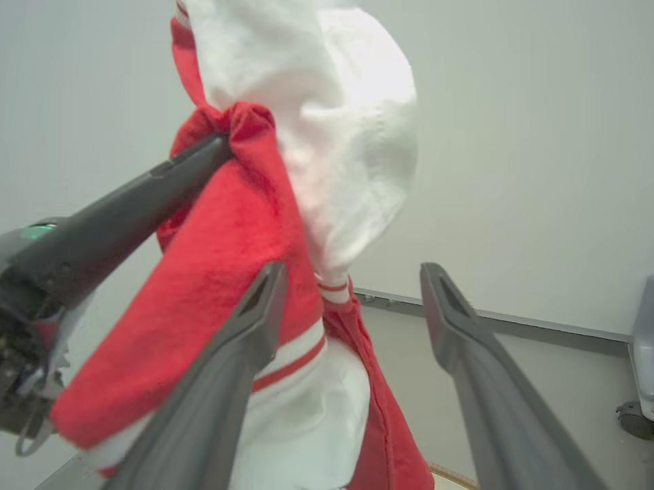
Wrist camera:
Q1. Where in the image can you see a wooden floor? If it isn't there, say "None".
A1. None

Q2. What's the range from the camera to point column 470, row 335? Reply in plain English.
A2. That's 7.5 centimetres.

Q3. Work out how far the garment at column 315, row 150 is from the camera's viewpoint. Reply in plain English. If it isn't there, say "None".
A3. 12.5 centimetres, roughly.

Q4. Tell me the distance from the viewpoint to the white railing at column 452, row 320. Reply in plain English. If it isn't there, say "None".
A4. None

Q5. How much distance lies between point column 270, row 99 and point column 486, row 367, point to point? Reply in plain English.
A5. Just about 11.9 centimetres.

